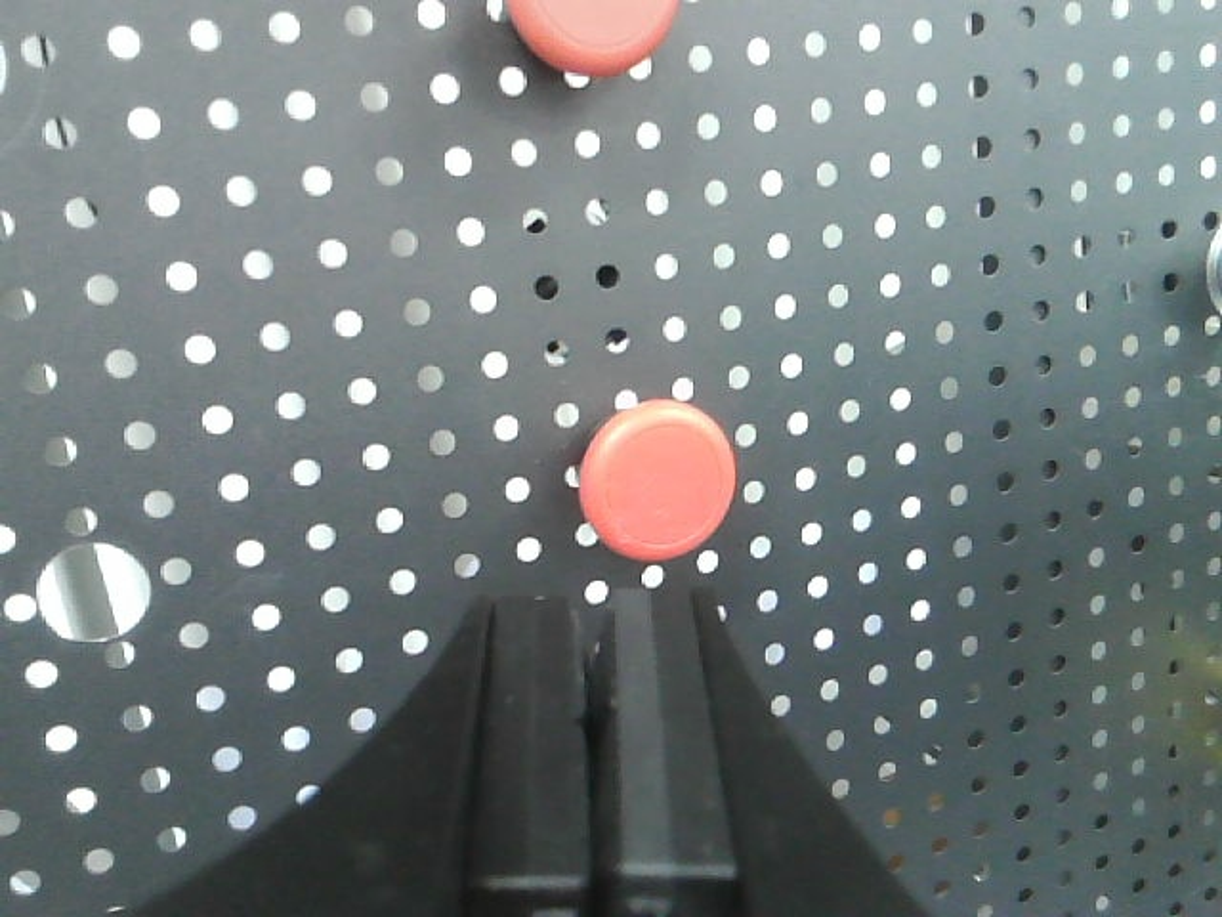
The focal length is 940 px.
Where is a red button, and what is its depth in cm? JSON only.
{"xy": [659, 476], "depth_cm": 23.1}
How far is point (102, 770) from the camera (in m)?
0.219
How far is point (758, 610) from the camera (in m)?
0.269
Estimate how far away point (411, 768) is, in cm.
7.7
